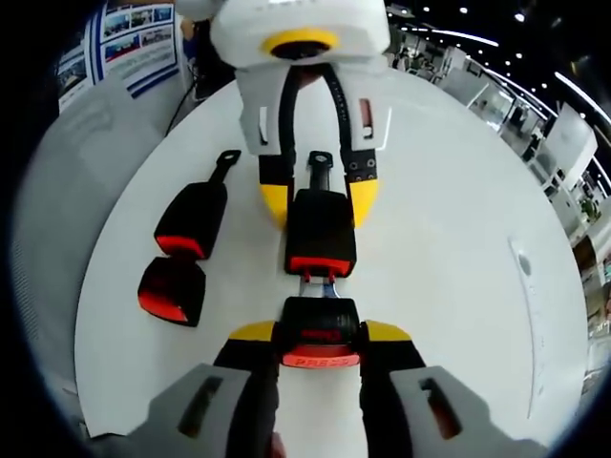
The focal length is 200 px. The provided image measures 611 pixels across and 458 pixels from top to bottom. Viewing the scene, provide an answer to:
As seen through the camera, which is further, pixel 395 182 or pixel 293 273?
pixel 395 182

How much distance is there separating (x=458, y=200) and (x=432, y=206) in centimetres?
6.2

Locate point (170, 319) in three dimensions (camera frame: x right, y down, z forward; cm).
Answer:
(-10.3, 6.2, 10.9)

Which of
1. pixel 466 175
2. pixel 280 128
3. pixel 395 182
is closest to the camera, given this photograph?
pixel 280 128

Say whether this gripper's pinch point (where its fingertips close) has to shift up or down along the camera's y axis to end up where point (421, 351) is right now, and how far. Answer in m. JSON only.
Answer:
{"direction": "down", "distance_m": 0.033}

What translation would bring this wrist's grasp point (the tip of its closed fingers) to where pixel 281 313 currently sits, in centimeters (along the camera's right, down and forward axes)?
(-2.7, -0.4, 1.1)

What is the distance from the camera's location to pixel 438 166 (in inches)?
10.58

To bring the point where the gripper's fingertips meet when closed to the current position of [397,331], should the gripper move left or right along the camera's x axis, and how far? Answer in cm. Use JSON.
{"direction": "right", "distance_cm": 3.9}

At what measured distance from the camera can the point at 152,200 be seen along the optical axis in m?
0.18

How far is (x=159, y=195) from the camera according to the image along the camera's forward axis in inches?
7.49

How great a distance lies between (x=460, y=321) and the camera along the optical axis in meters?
0.14

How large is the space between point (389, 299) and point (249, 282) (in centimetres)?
11.2

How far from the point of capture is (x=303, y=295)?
0.464 ft

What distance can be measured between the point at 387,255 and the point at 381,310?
2.00 inches

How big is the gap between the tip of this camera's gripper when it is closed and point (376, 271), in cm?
6.8

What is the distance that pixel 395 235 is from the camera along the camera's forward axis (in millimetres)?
184

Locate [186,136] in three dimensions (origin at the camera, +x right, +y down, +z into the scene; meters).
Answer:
(-0.215, -0.163, 0.266)

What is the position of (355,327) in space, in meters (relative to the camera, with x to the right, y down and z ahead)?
(0.026, 0.058, 0.112)

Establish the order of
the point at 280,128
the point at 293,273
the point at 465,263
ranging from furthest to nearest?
the point at 465,263 > the point at 293,273 > the point at 280,128

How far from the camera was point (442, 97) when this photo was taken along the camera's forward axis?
2.318 feet

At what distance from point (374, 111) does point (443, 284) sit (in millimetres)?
159

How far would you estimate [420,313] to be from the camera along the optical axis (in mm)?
141

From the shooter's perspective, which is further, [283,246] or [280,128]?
[283,246]

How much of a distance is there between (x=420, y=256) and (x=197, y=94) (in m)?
2.01

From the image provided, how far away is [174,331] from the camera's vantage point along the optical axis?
0.12 metres

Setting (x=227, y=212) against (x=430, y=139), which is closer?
(x=227, y=212)

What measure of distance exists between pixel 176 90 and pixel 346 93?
93.90 inches
